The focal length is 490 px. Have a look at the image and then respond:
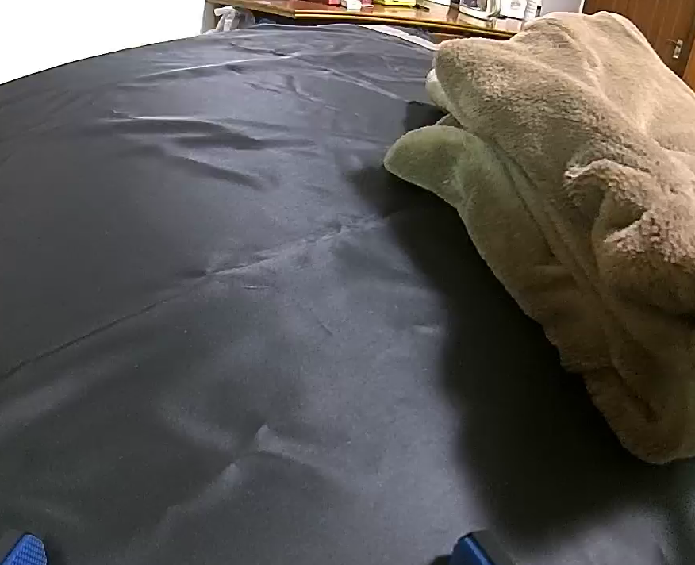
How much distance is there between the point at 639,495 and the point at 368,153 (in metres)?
0.21

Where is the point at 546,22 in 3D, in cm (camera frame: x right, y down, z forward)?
(12.5, -16.0, 24.3)

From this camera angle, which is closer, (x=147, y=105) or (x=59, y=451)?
(x=59, y=451)

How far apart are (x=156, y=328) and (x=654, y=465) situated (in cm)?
18.2

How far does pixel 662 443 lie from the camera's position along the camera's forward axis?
4.83 inches

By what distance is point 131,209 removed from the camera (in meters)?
0.19

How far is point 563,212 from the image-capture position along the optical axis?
0.15 metres

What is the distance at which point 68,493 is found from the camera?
99 millimetres

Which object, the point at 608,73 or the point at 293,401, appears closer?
the point at 293,401

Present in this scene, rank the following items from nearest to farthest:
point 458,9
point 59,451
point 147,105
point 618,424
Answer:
1. point 59,451
2. point 618,424
3. point 147,105
4. point 458,9

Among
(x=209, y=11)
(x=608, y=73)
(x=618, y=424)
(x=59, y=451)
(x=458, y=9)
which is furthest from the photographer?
(x=458, y=9)

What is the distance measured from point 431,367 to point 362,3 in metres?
1.55

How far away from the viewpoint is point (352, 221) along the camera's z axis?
208 mm

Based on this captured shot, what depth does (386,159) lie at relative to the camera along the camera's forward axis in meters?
0.24

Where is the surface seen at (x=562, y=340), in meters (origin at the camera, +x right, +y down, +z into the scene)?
(0.078, 0.017, 0.161)

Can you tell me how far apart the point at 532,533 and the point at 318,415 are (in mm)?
71

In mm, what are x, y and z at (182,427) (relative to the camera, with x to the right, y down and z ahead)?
(-45, 39, 121)

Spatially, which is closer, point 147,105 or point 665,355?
point 665,355

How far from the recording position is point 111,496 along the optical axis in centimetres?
10.2

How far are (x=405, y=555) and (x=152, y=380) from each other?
0.285 ft

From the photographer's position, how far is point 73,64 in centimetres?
36.3

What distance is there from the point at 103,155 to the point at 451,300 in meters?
0.19

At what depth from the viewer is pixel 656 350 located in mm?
117
